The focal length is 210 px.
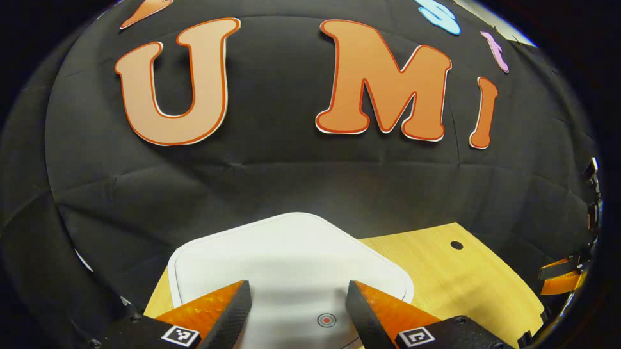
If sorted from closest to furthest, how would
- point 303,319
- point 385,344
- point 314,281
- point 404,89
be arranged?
point 385,344 < point 303,319 < point 314,281 < point 404,89

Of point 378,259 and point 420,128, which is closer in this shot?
point 378,259

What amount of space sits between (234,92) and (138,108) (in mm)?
228

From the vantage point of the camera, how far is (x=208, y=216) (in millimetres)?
493

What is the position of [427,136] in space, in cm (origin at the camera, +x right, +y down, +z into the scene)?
(31.9, -13.0, 48.9)

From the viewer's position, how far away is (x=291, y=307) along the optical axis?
0.458 ft

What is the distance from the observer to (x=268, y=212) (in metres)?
0.521

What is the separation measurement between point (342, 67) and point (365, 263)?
399 millimetres

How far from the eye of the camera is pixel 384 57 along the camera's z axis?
0.374 meters

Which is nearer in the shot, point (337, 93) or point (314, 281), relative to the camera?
point (314, 281)

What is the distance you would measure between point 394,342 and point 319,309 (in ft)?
0.333

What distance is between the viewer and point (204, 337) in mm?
54

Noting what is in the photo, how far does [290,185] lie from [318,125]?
174 mm

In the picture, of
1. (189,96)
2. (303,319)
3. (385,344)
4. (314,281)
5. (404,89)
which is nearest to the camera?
(385,344)

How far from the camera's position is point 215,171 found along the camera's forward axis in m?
0.432

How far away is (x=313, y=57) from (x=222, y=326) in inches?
17.98

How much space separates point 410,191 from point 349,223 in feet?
0.745

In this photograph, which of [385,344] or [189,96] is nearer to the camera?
[385,344]

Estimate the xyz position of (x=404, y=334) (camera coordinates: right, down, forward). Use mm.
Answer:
(44, 77, 56)

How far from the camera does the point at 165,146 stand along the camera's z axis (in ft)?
1.233

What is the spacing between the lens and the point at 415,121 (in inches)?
18.07

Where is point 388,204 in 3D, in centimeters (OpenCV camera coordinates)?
(24.5, 9.9, 60.1)

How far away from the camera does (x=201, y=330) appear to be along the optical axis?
0.060 m
